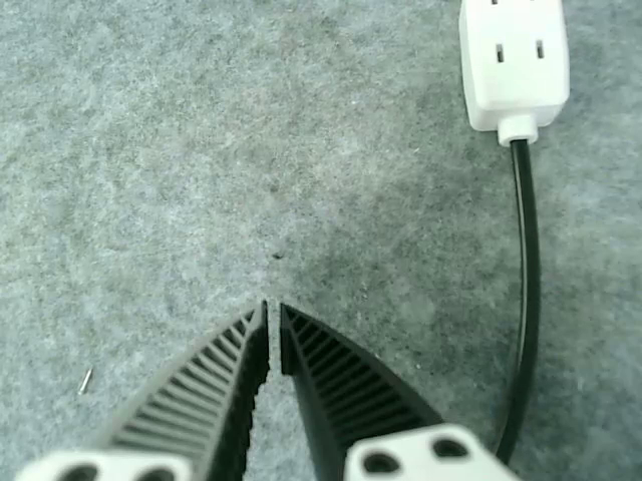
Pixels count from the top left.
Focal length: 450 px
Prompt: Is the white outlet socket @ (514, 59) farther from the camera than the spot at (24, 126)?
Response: No

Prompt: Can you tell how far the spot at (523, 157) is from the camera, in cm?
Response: 13.8 cm

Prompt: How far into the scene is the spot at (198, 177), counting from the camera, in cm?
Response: 16.2 cm

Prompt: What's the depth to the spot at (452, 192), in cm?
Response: 14.4 cm

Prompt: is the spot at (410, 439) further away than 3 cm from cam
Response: Yes

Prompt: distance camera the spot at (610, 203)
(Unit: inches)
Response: 5.2 in

